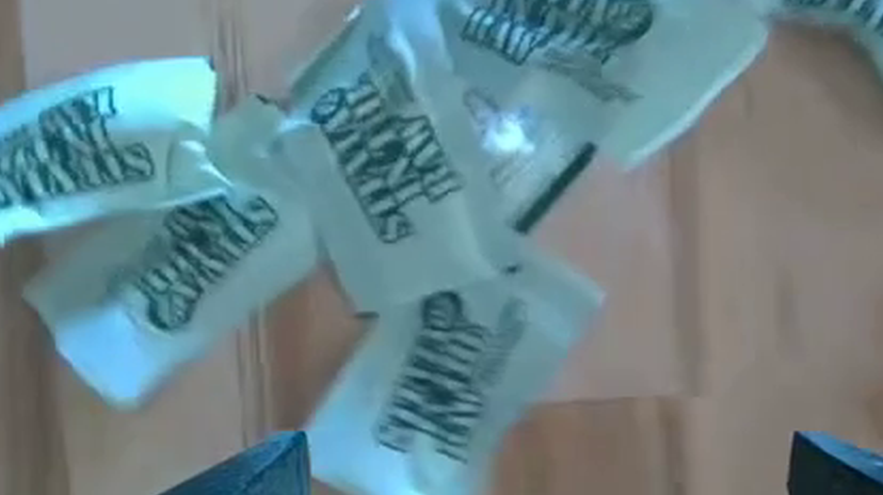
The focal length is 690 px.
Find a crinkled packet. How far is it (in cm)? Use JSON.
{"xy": [461, 355], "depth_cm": 13.3}
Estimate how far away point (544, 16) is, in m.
0.119
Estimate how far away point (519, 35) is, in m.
0.120
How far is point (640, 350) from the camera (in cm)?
13.8
